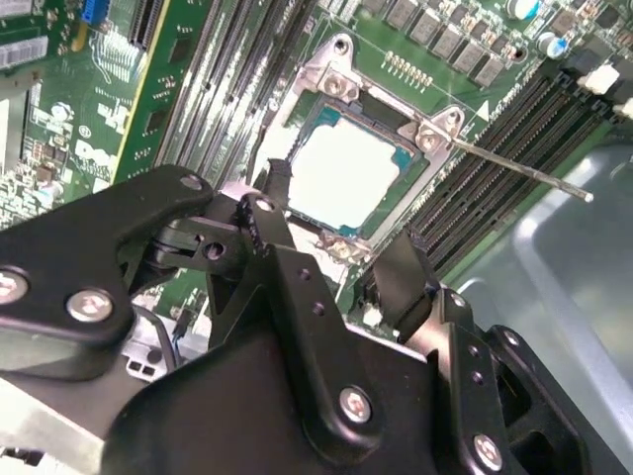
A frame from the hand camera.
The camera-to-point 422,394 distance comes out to 8.1 cm.
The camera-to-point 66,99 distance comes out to 16.8 cm.
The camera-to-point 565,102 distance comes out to 15.8 cm.
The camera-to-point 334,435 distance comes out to 5.7 cm.
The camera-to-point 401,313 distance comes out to 12.5 cm.
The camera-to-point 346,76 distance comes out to 15.5 cm.
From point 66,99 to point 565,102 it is 21.0 cm.
